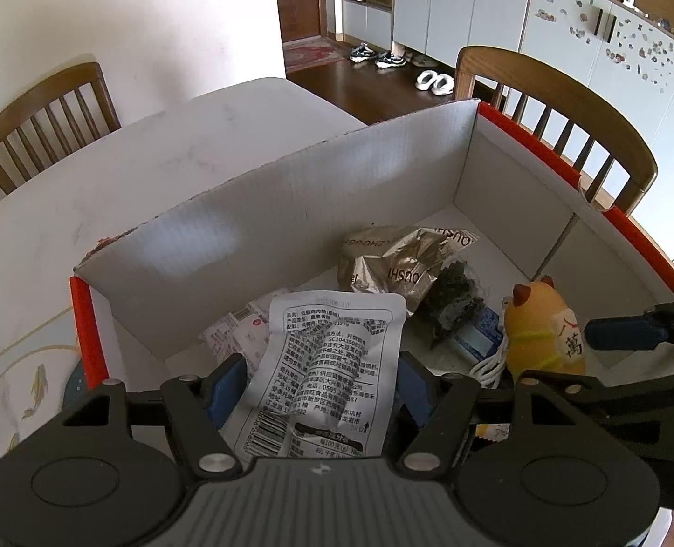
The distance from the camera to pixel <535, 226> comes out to 23 cm.
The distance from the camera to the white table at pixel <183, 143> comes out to 39 cm.
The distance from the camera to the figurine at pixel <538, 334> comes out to 18 cm.
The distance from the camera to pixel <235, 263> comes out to 21 cm.
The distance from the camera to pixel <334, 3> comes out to 213 cm.
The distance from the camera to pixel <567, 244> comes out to 22 cm.
